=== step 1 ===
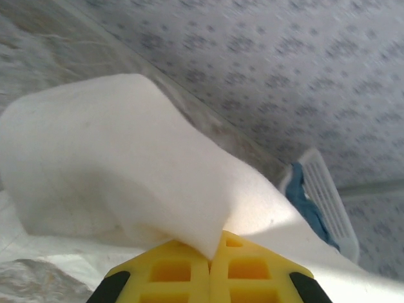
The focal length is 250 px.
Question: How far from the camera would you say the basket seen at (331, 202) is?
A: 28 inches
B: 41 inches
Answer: A

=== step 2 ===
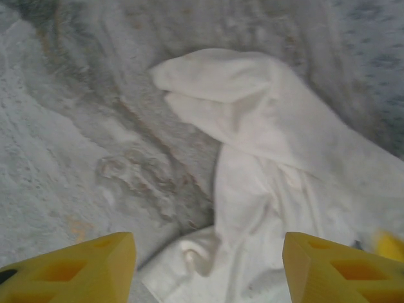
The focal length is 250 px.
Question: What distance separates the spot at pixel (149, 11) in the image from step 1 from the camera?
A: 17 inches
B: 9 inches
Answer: A

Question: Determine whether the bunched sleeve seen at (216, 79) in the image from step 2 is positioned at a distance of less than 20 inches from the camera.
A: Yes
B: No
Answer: A

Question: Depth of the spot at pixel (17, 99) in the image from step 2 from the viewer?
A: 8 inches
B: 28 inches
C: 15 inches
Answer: A

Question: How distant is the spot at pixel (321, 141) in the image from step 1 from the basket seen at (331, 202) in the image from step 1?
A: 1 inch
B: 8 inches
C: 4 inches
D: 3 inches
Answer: B

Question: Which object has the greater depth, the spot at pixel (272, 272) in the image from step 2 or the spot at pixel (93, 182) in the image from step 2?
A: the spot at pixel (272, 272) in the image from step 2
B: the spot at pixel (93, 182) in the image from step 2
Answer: A

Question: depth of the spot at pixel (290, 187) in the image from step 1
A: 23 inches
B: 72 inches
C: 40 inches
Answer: A

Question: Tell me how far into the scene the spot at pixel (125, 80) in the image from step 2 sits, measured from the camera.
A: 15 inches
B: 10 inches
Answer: B

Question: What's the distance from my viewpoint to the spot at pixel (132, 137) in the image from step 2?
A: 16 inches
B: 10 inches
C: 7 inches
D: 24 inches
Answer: B

